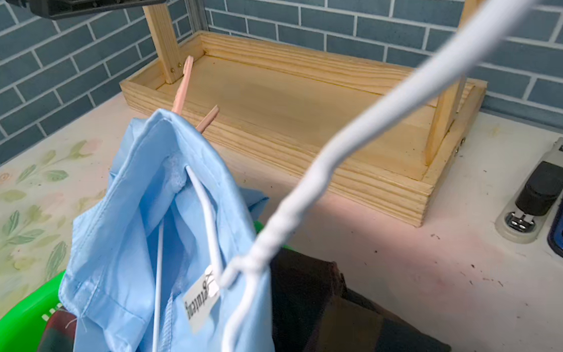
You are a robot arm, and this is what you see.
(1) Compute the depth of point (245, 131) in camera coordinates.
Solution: 498 millimetres.
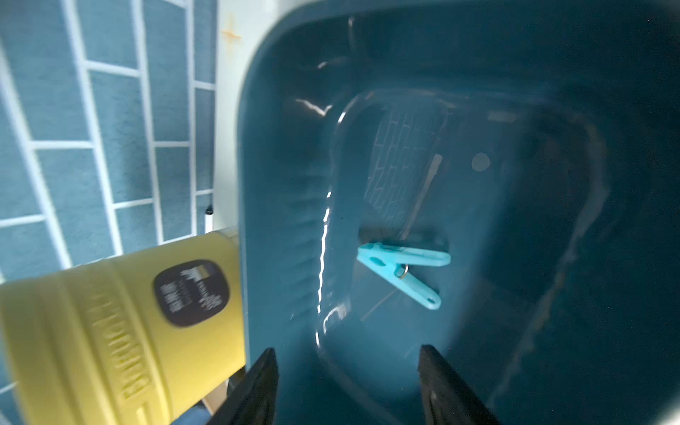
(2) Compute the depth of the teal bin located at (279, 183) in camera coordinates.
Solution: 144 millimetres.
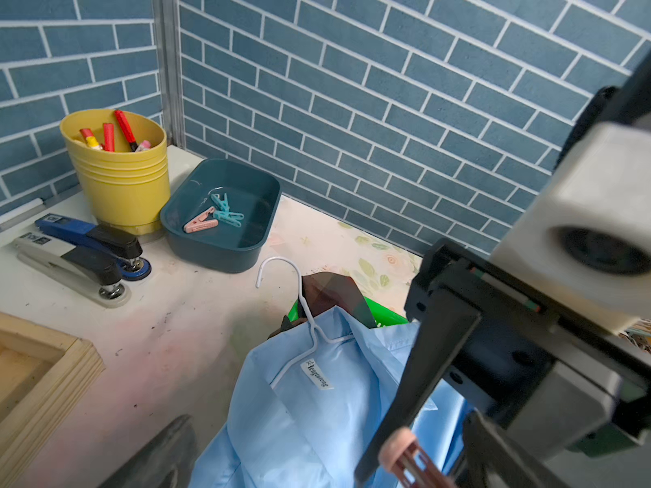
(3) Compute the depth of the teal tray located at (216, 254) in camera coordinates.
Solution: 425 millimetres.
